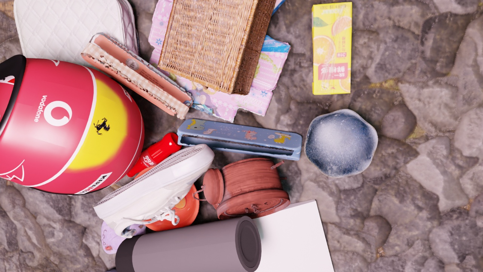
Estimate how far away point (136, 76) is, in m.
0.532
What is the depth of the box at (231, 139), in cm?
58.0
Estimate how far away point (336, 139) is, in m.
0.530
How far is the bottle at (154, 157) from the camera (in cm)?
63.0
